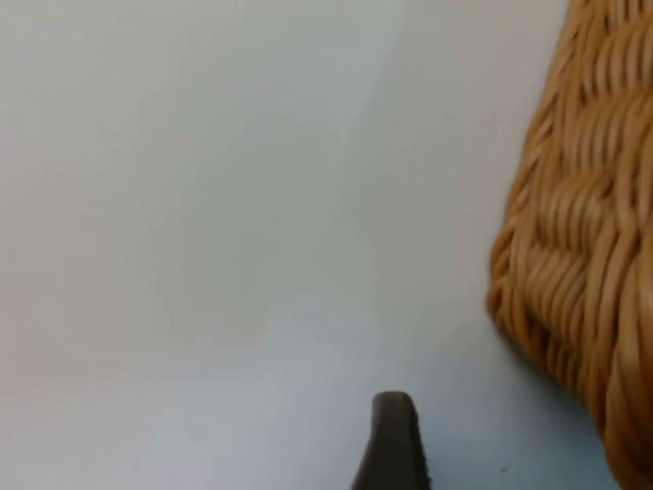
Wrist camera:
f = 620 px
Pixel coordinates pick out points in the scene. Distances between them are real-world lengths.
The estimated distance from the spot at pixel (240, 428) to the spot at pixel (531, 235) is 9.2 cm.
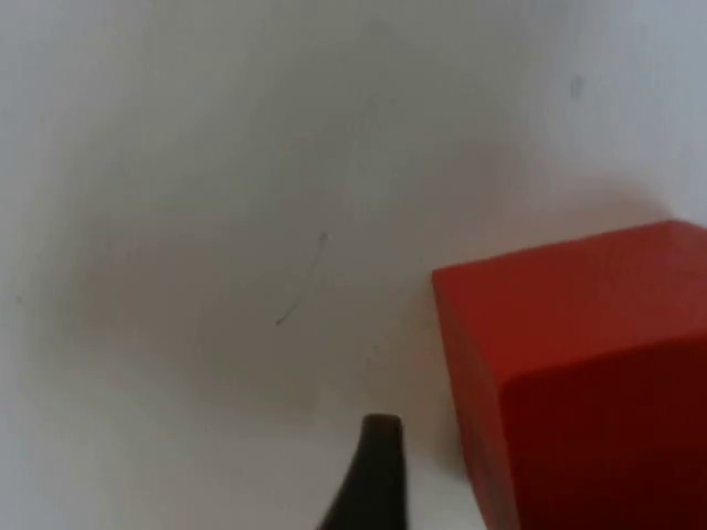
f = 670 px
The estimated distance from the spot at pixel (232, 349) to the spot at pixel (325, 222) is 3.3 cm.
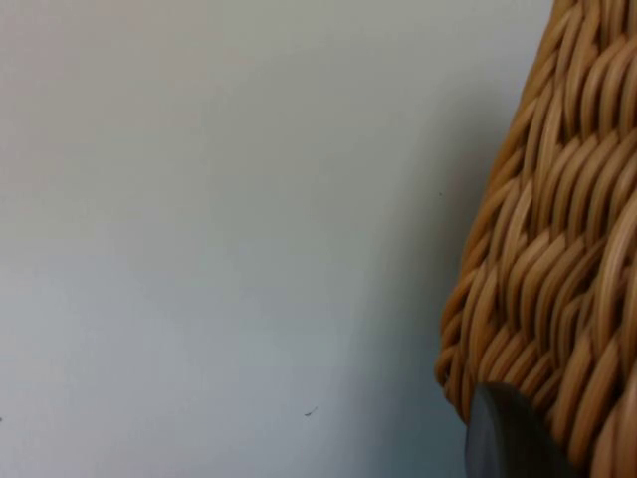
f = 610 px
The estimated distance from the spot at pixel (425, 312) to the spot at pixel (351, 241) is 5.3 cm.
